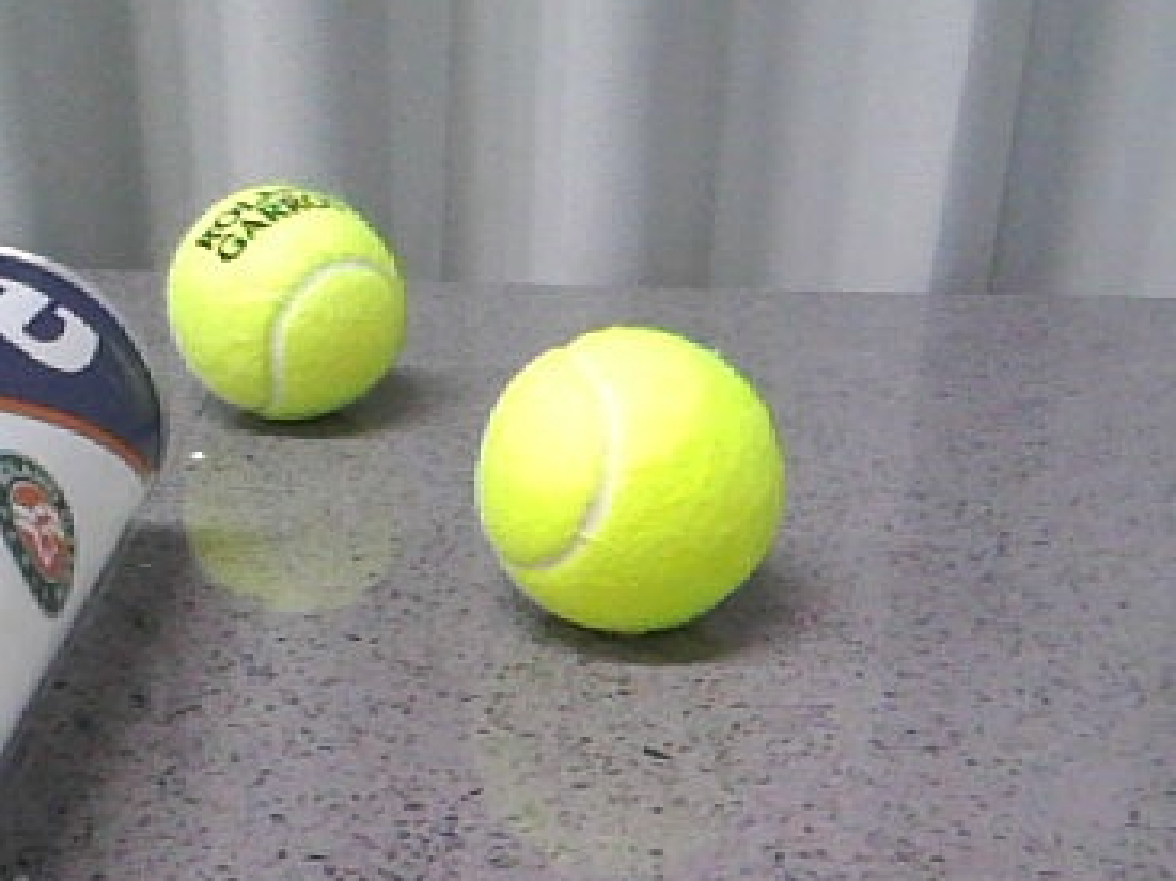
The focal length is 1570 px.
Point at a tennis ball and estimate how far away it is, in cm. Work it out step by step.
Position in the image: (286, 289)
Endpoints: (201, 218), (368, 386)
Size in pixels = sqrt((368 - 201)^2 + (386 - 218)^2) = 237 px
Actual size ≈ 6.5 cm
Distance = focal length * actual size / size in pixels = 1570 * 6.5 / 237 = 43.1 cm
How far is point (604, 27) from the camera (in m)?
0.59
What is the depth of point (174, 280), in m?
0.45
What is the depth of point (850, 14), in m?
0.60
